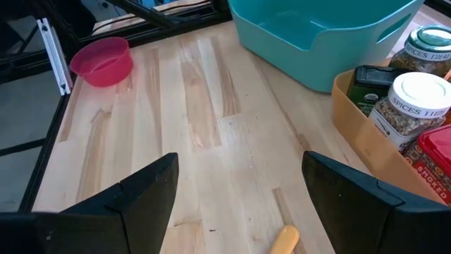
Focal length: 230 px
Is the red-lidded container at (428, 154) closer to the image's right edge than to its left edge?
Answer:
Yes
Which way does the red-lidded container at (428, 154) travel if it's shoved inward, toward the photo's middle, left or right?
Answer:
Left
